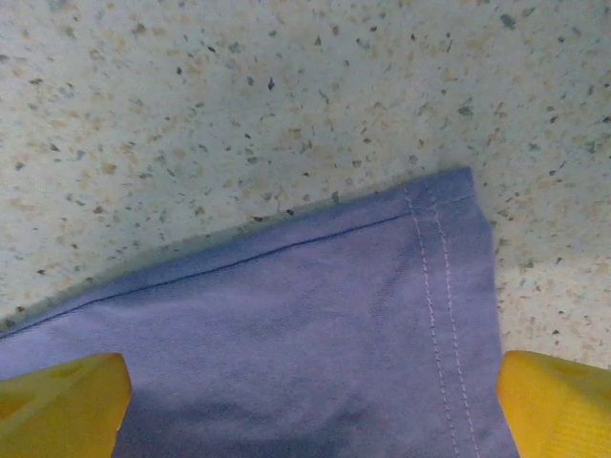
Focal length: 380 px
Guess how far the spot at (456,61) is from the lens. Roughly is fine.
Somewhere near 4 in.
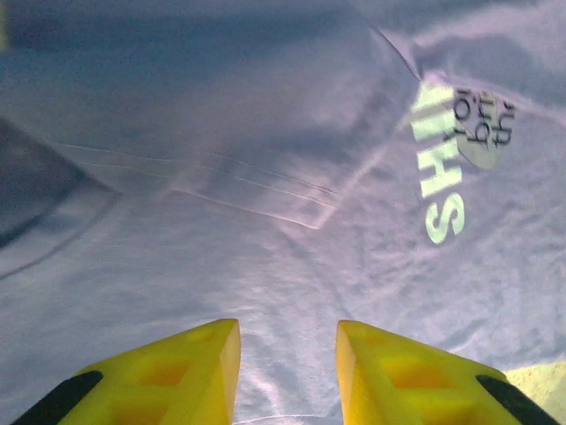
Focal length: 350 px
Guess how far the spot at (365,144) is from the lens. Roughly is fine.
Somewhere near 7 in.
